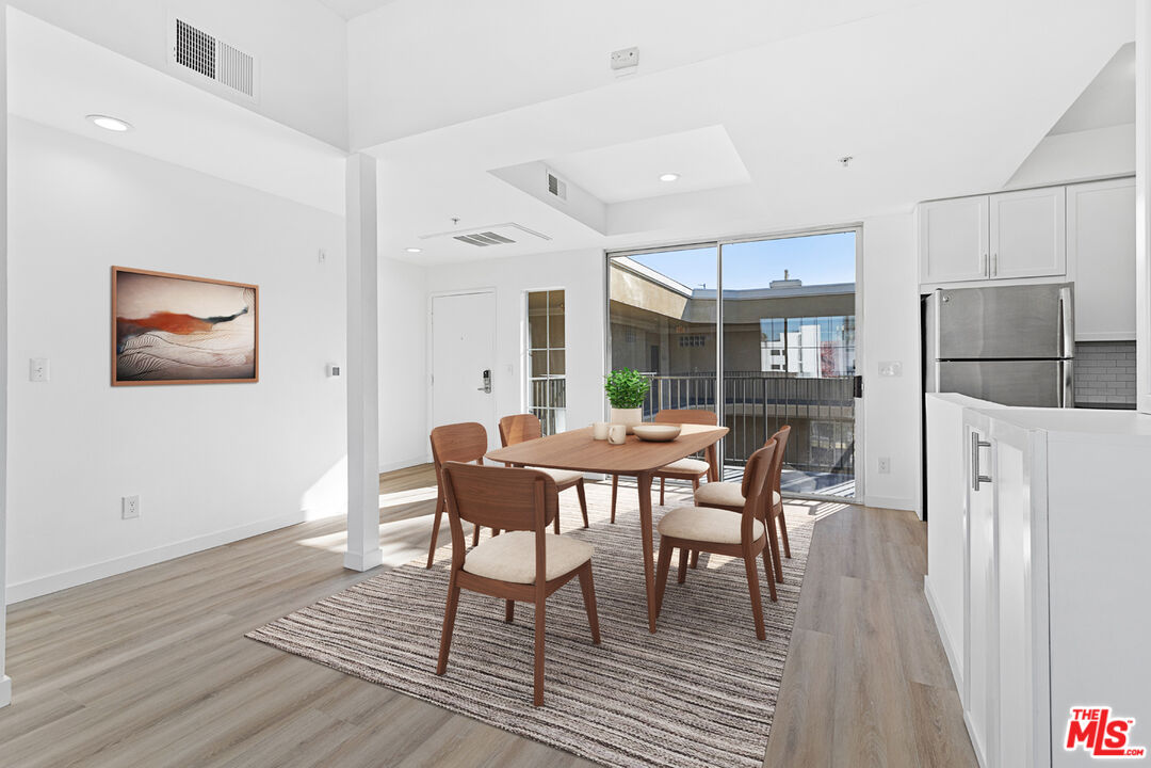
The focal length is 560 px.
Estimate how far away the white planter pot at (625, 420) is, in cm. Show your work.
Edge pixels: (608, 421), (642, 421)
True span ≈ 19.4 cm
Apparent span = 642 - 608 = 34 px
Depth = focal length · true span / apparent span = 560 · 19.4 / 34 = 319.5 cm
